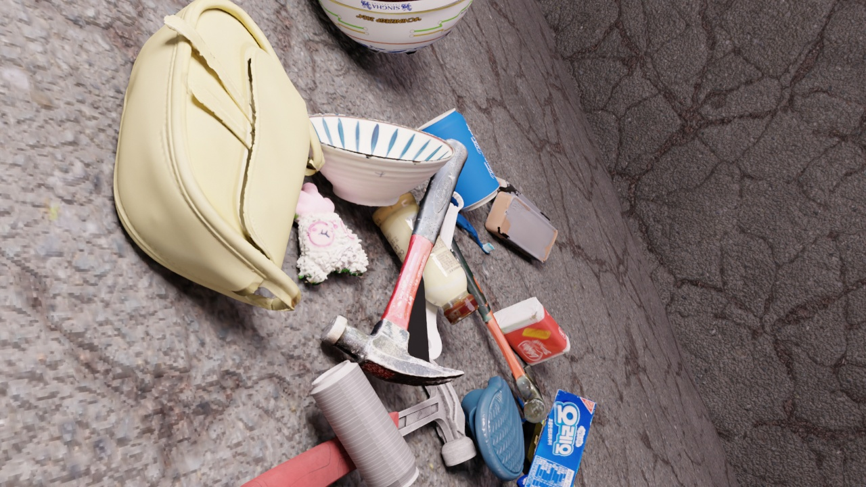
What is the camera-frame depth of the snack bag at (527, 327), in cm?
95.1
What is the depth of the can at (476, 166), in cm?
95.8
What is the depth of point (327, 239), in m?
0.593
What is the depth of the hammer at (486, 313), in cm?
86.0
